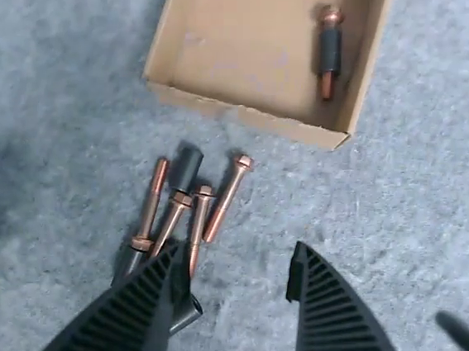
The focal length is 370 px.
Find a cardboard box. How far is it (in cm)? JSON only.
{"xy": [227, 60], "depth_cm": 31.3}
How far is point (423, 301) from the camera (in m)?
0.282
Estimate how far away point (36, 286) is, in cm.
30.8
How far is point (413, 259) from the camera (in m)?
0.286
